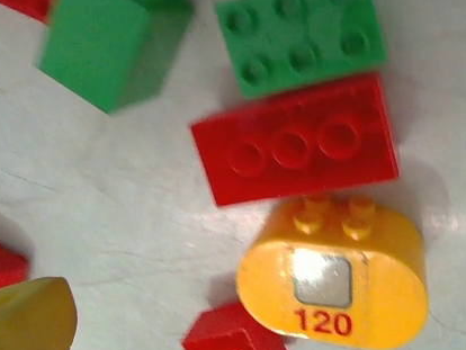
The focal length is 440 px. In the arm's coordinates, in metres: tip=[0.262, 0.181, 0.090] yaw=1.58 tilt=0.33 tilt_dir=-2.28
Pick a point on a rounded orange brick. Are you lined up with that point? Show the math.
Rounded orange brick: at (332, 272)
Going straight down, the gripper lands at: (331, 201)
Offset right in the picture ≈ 0.002 m
Offset up in the picture ≈ -0.021 m
Picture right, in the arm's axes = (cos(yaw), sin(yaw)) = (cos(1.58), sin(1.58)) = (-0.009, 1.000)
Picture up, in the arm's axes = (-sin(yaw), cos(yaw)) = (-1.000, -0.009)
Move = offset right · picture right + offset up · picture up = 0.002 · (-0.009, 1.000) + (-0.021) · (-1.000, -0.009) = (0.021, 0.002) m
New position = tip + move = (0.262, 0.181) + (0.021, 0.002) = (0.283, 0.183) m
Distance to move = √(0.021² + 0.002²) = 0.021 m
Lined up (within 0.02 m)? 0.021 ≥ 0.02, so no
